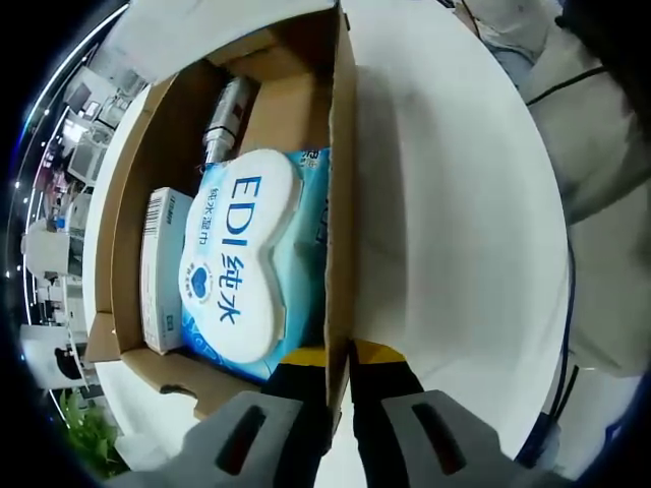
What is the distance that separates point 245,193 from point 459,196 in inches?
5.38

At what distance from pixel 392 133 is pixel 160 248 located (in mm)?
188

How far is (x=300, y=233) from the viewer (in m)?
0.097

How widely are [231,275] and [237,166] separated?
0.194 ft

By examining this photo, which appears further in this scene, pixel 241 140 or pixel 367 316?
pixel 241 140

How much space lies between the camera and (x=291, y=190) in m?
0.094

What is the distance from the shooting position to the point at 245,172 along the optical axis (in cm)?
10.1

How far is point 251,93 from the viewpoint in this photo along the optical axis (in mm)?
183

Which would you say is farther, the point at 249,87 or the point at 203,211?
the point at 249,87

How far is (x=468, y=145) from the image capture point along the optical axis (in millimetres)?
134

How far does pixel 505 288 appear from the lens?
0.383ft

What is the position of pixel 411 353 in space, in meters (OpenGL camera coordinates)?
(0.050, -0.071, -0.126)

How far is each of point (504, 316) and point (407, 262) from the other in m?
0.086

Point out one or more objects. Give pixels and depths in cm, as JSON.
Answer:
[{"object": "white table", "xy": [458, 233], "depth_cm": 12.9}, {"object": "EDI wet wipes pack", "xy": [239, 260], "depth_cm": 9.3}, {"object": "small tube-shaped bottle", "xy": [225, 120], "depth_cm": 15.5}, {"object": "narrow white carton", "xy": [164, 264], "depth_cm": 10.9}]

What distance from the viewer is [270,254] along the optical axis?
0.093 metres

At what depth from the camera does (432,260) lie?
131mm

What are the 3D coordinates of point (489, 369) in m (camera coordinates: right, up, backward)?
(0.113, -0.090, -0.110)

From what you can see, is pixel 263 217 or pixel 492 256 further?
pixel 492 256
